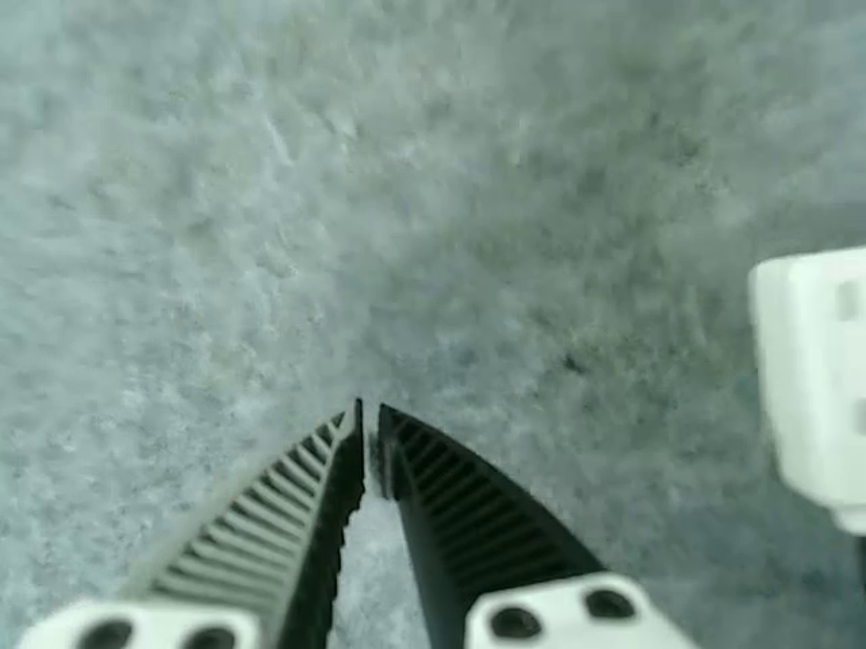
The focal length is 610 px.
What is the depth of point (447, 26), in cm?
13.2
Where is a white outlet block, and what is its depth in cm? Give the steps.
Location: (807, 296)
Edges: (807, 256), (807, 496)
Apparent size = 496 − 256 = 240 px
Actual size ≈ 4.7 cm
Distance = focal length × actual size ÷ apparent size = 610 × 4.7 ÷ 240 = 11.9 cm
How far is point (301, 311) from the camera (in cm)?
13.8
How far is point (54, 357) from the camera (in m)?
0.142
